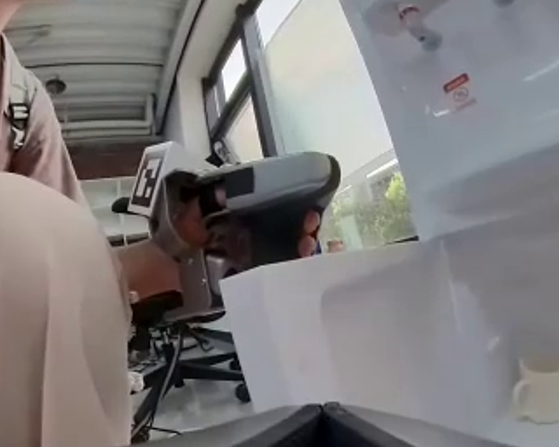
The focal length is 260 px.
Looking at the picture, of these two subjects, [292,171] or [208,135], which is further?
[208,135]

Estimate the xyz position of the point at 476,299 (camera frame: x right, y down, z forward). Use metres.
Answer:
(0.218, 0.078, 0.237)

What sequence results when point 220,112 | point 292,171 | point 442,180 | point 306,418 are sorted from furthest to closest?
point 220,112 > point 442,180 > point 292,171 > point 306,418

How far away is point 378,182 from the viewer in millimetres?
1104

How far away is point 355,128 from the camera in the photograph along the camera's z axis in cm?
117.4

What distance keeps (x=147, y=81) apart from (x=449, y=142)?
338.7 centimetres

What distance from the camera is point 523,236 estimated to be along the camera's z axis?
7.80 inches

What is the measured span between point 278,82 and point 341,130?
0.684m

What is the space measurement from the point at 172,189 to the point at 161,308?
114 mm

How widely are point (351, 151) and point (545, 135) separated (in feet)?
3.445

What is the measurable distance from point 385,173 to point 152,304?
1.036m

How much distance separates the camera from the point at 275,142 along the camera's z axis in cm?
169.4

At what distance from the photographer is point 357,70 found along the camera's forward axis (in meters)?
1.119

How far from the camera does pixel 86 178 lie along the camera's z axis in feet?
9.081

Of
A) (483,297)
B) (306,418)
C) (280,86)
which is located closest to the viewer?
(306,418)

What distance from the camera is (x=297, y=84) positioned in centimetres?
150.1

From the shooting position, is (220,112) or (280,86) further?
(220,112)

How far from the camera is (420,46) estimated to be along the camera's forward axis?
0.309 meters

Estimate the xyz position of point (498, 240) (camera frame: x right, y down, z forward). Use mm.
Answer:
(224, 8, 219)

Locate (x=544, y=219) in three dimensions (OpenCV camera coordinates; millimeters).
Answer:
(245, -17, 179)

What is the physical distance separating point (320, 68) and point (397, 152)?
4.046 feet

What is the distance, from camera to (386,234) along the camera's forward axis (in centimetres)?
110.1

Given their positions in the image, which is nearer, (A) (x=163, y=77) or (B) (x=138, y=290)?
(B) (x=138, y=290)
